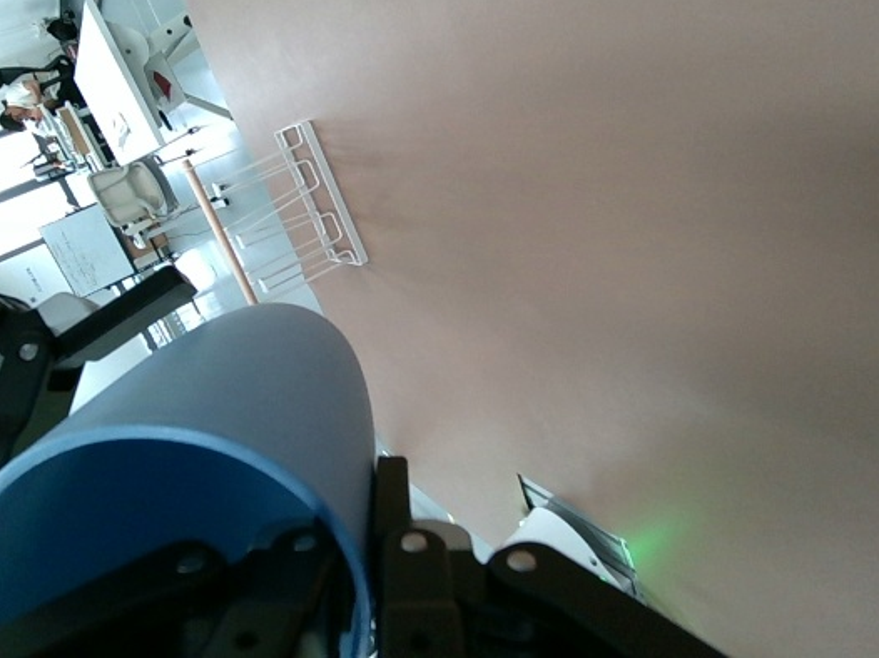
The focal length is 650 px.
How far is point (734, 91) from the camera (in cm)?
37.0
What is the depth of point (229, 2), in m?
0.967
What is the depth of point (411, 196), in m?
0.770
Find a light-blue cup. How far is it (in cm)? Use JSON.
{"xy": [238, 433], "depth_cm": 11.5}
